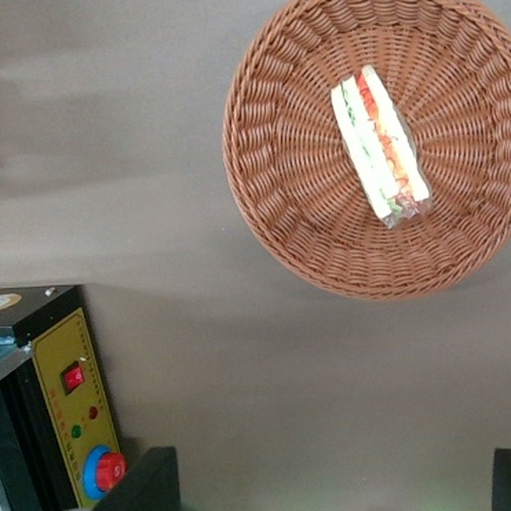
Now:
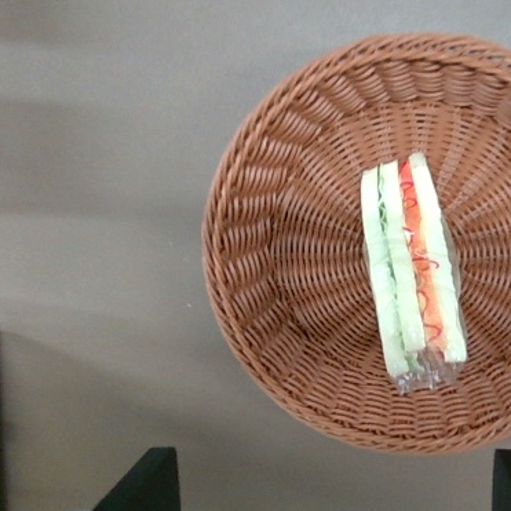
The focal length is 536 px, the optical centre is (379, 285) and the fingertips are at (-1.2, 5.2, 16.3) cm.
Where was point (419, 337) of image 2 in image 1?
[393, 188]
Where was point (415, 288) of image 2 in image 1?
[384, 157]
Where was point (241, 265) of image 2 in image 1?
[257, 182]
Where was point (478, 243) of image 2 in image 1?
[428, 125]
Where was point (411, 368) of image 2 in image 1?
[392, 209]
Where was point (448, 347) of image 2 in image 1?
[415, 190]
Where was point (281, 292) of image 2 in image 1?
[291, 200]
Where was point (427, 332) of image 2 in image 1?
[399, 184]
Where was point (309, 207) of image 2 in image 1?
[297, 128]
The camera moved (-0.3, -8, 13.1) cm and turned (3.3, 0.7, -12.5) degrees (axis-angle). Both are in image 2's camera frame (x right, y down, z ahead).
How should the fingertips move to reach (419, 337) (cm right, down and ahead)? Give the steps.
In image 1: (393, 188)
Lens distortion: small
Corrected for the turn = (393, 188) rotated by (-3.3, -0.7, 12.5) degrees = (404, 224)
Disparity in y = 224 − 337 = -113 px
Pixels from centre = 224 − 285 = -61 px
Depth = (focal length × move down − pixels from centre × move ahead) ÷ disparity = (536 × (-8) − (-61) × 13.1) ÷ (-113) = (-4288 − (-799.1)) ÷ (-113) = -3488.9 ÷ (-113) = 30.9 cm
Right of the camera = (x − centre x) × depth ÷ focal length = (419 − 379) × 30.9 ÷ 536 = 2.3 cm
Down from the camera = (y − centre y) × depth ÷ focal length = (337 − 285) × 30.9 ÷ 536 = 3.0 cm
Offset = (right, down, depth) − fingertips = (2.3, 3.0, 30.9) − (-1.2, 5.2, 16.3) = (3.5, -2.2, 14.6) cm
Between the fingers? no
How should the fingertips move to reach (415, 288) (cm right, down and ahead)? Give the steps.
In image 1: (384, 157)
Lens distortion: small
Corrected for the turn = (384, 157) rotated by (-3.3, -0.7, 12.5) degrees = (401, 192)
Disparity in y = 192 − 288 = -96 px
Pixels from centre = 192 − 285 = -93 px
Depth = (focal length × move down − pixels from centre × move ahead) ÷ disparity = (536 × (-8) − (-93) × 13.1) ÷ (-96) = (-4288 − (-1218.3)) ÷ (-96) = -3069.7 ÷ (-96) = 32.0 cm
Right of the camera = (x − centre x) × depth ÷ focal length = (415 − 379) × 32.0 ÷ 536 = 2.1 cm
Down from the camera = (y − centre y) × depth ÷ focal length = (288 − 285) × 32.0 ÷ 536 = 0.2 cm
Offset = (right, down, depth) − fingertips = (2.1, 0.2, 32.0) − (-1.2, 5.2, 16.3) = (3.3, -5.0, 15.7) cm
Between the fingers? no
